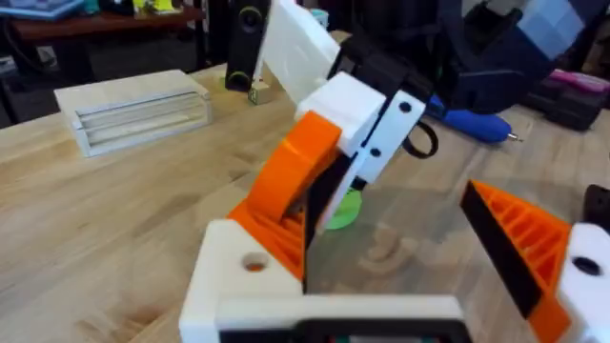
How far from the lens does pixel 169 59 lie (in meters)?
3.181

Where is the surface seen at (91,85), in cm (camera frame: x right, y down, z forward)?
(-31.1, -13.2, 51.0)

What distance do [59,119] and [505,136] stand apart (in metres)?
0.700

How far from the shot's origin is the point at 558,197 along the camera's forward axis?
1.578 ft

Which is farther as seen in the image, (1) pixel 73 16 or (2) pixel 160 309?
(1) pixel 73 16

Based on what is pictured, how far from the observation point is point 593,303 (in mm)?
102

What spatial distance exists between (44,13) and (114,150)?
1.066 m

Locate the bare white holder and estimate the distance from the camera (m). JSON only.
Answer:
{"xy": [143, 107], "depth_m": 0.500}

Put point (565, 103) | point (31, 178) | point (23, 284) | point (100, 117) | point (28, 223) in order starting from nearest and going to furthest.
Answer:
point (23, 284), point (28, 223), point (31, 178), point (100, 117), point (565, 103)

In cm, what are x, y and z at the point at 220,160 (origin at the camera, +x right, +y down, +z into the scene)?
(-11.3, -2.0, 48.0)

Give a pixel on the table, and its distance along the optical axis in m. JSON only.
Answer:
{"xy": [113, 210], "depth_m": 0.386}

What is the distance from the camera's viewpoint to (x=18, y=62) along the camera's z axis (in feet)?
8.541

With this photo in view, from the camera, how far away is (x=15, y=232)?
350mm

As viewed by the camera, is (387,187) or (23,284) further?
(387,187)

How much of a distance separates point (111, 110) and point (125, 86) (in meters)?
0.060

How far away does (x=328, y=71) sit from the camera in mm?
240

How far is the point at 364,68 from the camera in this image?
20.3cm

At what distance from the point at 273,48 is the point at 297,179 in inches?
6.96

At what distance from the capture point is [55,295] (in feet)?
0.982
